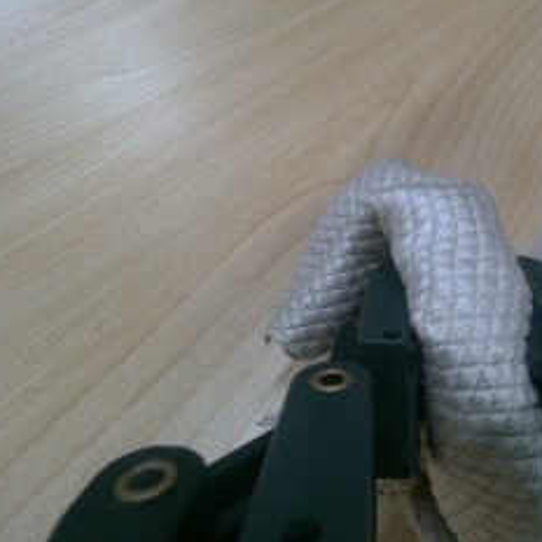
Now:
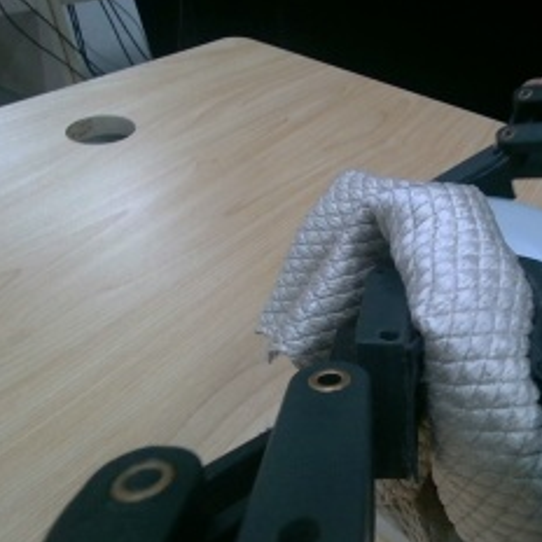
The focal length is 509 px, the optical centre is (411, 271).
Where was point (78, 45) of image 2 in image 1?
out of view
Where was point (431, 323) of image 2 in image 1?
moved
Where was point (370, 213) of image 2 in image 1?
moved
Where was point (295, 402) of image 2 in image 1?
on the gripper
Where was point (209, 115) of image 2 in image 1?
out of view
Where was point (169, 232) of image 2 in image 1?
[193, 11]
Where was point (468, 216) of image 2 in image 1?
moved
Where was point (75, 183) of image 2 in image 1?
out of view
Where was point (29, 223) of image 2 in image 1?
out of view
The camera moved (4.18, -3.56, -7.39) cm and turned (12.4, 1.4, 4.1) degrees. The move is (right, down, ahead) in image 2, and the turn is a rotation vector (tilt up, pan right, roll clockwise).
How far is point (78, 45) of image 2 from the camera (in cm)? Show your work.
Match in image 1: out of view, so can't triangulate
Depth by eye ≈ 143.7 cm
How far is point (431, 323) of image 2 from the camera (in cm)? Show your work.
Match in image 1: it moved, so can't triangulate
Depth by eye ≈ 8.0 cm
